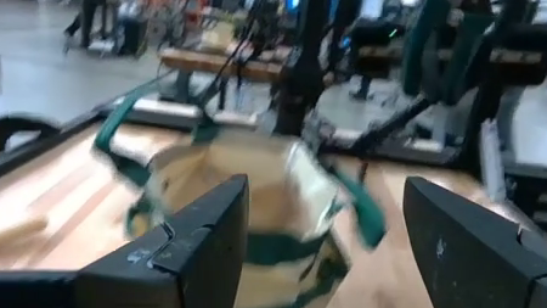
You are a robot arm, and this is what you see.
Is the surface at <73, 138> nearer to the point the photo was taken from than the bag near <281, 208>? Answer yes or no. No
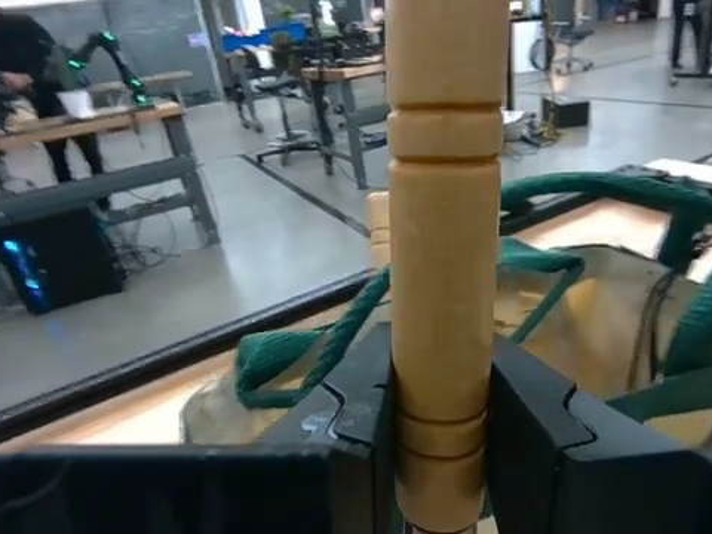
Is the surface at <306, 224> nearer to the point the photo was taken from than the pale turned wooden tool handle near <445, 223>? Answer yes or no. No
